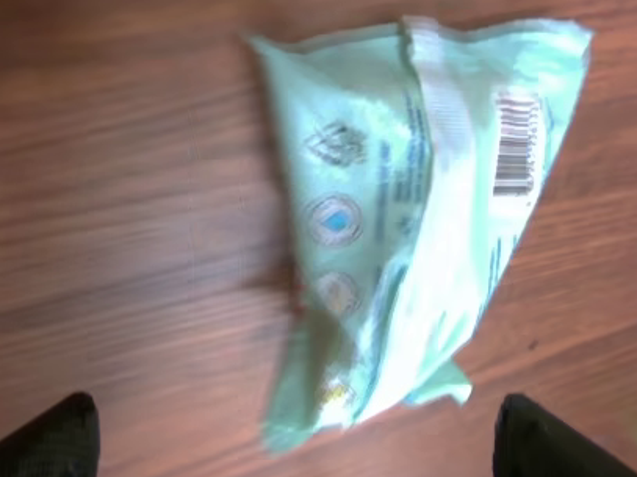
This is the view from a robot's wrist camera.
**Question:** How long would a straight line from the spot at pixel 213,116 to the spot at pixel 567,468 be? Report lengths in inches. Answer in a sentence.
**Answer:** The spot at pixel 213,116 and the spot at pixel 567,468 are 4 in apart.

**Question:** How long would a straight line from the spot at pixel 259,78 to the spot at pixel 83,127 be? Report lengths in inches. Answer in a sentence.
**Answer:** The spot at pixel 259,78 and the spot at pixel 83,127 are 2 in apart.

**Question:** How long would a straight line from the spot at pixel 74,193 to the spot at pixel 464,297 be? Report lengths in inches. Answer in a sentence.
**Answer:** The spot at pixel 74,193 and the spot at pixel 464,297 are 4 in apart.

**Question:** Would you say the spot at pixel 83,127 is behind the spot at pixel 567,468, depth-wise, from the camera's view?
**Answer:** Yes

**Question:** Is the spot at pixel 50,25 set back farther from the camera than the spot at pixel 74,193?
**Answer:** No

